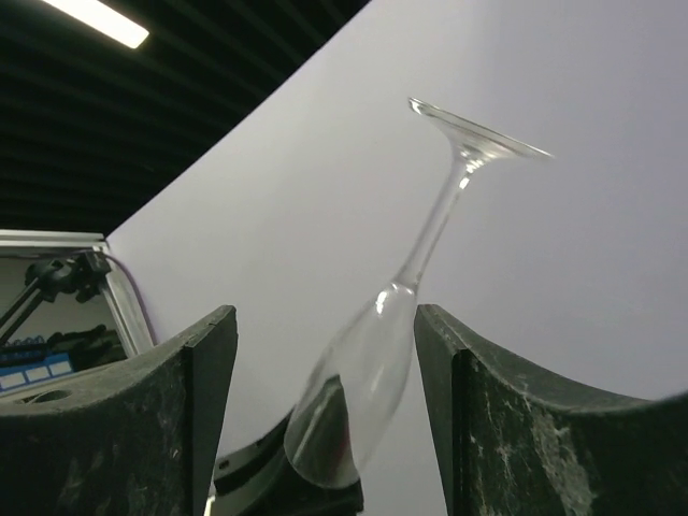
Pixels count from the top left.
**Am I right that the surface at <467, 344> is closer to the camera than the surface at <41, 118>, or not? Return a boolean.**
true

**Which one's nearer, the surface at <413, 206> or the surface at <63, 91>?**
surface at <413, 206>

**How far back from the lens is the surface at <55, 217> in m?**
2.40

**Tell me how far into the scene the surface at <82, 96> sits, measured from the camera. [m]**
1.84

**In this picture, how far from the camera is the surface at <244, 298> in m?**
0.68

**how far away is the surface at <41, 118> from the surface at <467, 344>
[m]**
2.27

